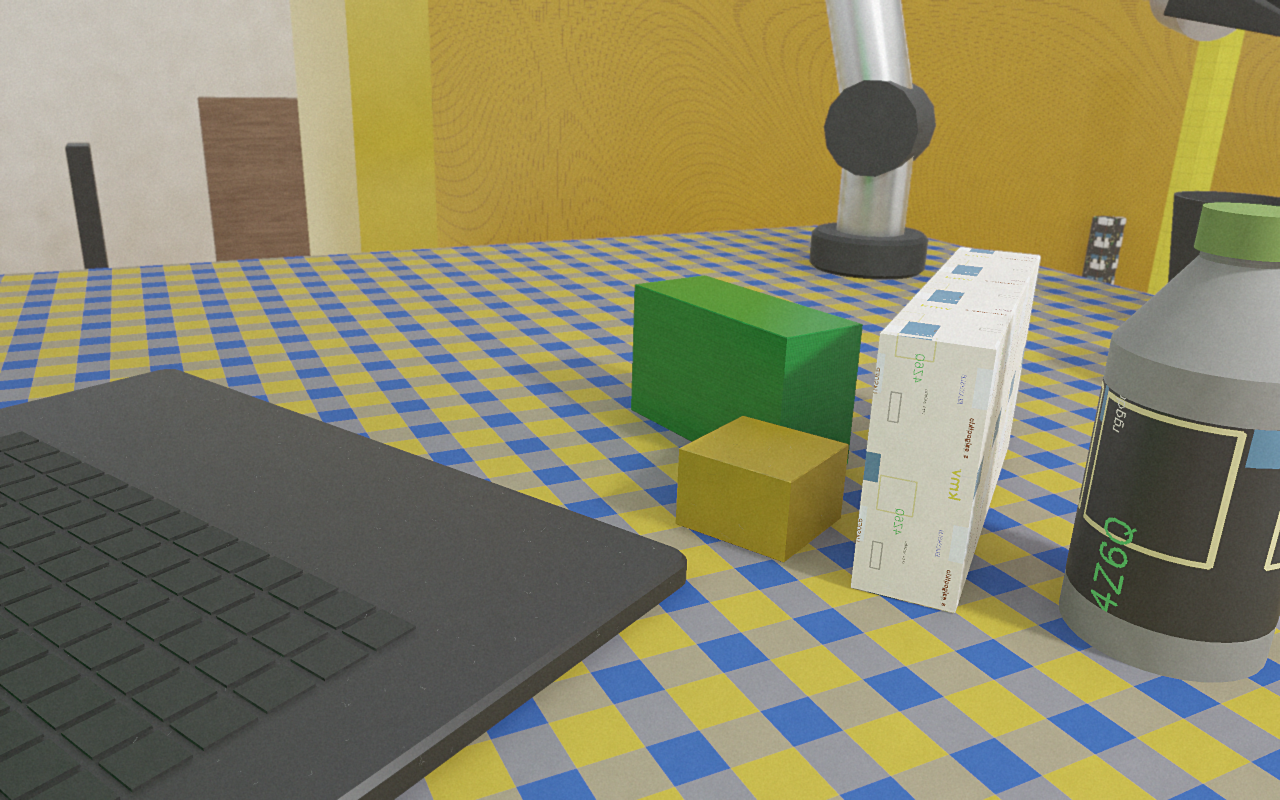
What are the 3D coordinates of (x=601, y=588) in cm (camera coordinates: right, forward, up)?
(-1.3, 33.8, -6.5)

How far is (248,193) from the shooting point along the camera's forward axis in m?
2.993

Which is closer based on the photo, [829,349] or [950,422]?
[950,422]

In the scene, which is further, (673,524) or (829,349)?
(829,349)

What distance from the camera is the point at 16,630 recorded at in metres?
0.304

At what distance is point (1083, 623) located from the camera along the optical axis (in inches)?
13.29

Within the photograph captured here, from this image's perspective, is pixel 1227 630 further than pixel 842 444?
No

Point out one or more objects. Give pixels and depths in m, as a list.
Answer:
- box (941, 426): 0.333 m
- block (761, 486): 0.381 m

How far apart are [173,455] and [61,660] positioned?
15.9cm

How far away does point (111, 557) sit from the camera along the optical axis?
1.143 ft

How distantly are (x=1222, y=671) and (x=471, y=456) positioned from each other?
0.317 meters

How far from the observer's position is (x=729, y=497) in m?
0.391

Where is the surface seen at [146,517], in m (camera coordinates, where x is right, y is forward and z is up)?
(-0.189, 0.376, -0.045)

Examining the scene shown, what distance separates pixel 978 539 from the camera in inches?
15.94

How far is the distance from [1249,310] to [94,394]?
0.509m

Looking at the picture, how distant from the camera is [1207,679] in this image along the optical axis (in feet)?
1.040

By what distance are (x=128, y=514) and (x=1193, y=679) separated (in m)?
0.383

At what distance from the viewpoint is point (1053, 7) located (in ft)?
11.392
